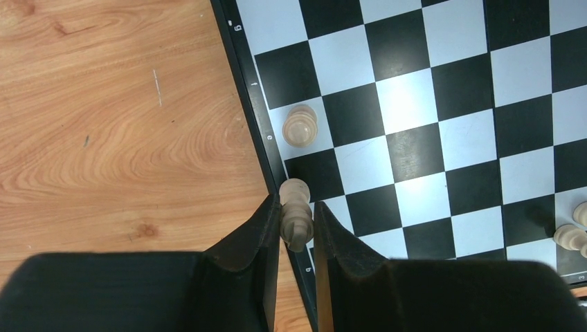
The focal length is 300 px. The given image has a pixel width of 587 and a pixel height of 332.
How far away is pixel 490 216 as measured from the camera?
0.191m

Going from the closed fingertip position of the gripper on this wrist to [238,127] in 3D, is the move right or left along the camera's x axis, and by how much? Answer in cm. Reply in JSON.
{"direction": "left", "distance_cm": 3.9}

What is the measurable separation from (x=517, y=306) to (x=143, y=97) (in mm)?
213

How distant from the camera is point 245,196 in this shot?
0.210m

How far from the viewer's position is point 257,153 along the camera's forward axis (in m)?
0.185

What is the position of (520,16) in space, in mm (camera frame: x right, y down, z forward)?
(119, -82, 159)

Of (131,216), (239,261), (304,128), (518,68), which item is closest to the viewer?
(239,261)

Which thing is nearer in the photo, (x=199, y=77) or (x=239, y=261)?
(x=239, y=261)

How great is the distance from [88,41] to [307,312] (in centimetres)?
23.3

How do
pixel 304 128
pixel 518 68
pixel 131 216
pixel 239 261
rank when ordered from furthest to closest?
pixel 131 216, pixel 518 68, pixel 304 128, pixel 239 261

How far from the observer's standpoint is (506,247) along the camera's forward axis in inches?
7.79

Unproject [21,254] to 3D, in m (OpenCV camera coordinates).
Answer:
(-0.214, 0.066, 0.228)

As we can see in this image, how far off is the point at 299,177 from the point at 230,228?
0.228ft

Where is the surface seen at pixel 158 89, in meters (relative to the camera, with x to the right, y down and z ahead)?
(-0.090, -0.051, 0.191)

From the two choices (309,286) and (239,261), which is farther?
(309,286)

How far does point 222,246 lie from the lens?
0.085m

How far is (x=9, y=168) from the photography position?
0.686 feet

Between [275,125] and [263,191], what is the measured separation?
5.3cm

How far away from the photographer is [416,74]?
0.553ft

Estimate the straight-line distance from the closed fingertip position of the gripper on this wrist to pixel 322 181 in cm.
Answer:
4.3

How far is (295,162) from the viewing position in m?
0.185

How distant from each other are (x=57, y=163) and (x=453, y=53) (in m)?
0.266

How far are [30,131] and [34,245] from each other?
0.297 ft

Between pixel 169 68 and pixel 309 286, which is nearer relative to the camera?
pixel 169 68

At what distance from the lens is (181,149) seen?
20.2 centimetres

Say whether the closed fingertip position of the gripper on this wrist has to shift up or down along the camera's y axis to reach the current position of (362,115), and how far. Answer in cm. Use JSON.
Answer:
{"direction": "up", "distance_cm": 5.0}

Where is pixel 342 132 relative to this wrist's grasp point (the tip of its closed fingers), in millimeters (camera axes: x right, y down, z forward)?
(27, -40, 30)
